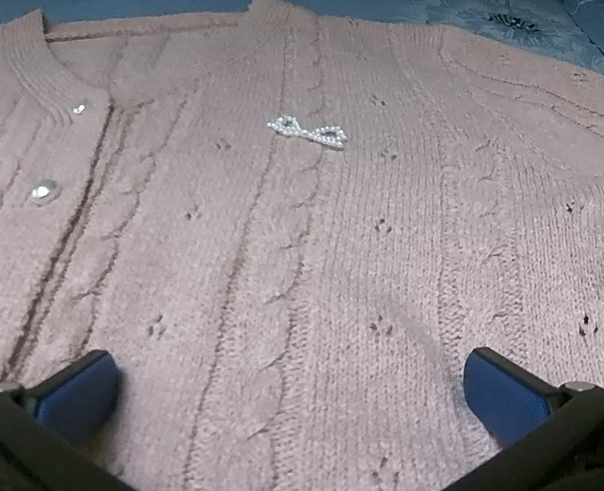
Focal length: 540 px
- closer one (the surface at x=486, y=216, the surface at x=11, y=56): surface at x=486, y=216
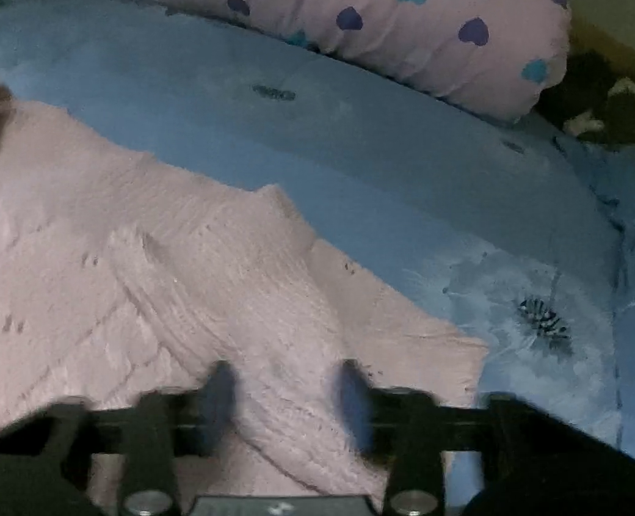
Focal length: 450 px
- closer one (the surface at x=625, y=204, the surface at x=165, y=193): surface at x=165, y=193
